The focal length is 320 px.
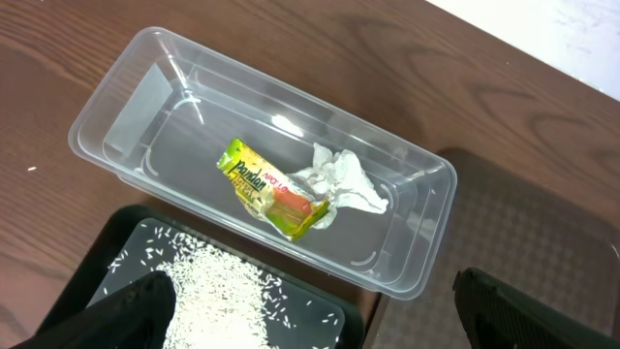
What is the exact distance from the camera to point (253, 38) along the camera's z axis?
0.418 m

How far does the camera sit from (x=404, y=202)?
37.3 centimetres

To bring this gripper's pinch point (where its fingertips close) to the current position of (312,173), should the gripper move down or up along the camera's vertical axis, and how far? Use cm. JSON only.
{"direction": "up", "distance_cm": 3.6}

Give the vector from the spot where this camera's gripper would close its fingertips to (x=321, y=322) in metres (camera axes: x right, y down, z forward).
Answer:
(0.011, 0.125, 0.243)

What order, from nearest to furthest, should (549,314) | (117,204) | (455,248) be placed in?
1. (549,314)
2. (117,204)
3. (455,248)

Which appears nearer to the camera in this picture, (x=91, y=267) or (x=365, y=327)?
(x=91, y=267)

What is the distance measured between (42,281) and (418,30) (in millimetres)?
551

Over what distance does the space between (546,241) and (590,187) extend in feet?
0.368

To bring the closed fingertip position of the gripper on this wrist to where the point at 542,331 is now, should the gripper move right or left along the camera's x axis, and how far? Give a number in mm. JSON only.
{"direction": "right", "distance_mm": 46}

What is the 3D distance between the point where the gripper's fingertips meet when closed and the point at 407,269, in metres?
0.216

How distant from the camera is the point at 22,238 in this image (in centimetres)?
32.1

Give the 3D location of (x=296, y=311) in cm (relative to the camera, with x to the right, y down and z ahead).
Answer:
(-1.7, 14.7, 33.8)

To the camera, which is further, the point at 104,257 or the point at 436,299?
the point at 436,299

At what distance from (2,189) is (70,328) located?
39.1cm

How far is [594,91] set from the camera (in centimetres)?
47.3

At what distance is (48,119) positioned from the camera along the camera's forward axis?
0.355 metres

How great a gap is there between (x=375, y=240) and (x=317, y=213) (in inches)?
3.60

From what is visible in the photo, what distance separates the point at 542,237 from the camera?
0.400 meters

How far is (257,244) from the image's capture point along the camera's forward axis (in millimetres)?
349

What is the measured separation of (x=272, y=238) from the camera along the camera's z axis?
0.326 m

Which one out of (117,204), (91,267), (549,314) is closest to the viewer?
(549,314)

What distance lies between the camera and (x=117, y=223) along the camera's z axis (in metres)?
0.320

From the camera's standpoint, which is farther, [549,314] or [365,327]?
[365,327]

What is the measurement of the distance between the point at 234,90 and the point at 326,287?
24.0 cm

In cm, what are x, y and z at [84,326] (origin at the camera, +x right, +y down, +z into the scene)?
(-4.5, 3.0, 6.1)

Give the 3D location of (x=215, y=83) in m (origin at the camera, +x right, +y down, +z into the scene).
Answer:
(-0.106, -0.100, 0.344)

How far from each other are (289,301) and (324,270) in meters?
0.050
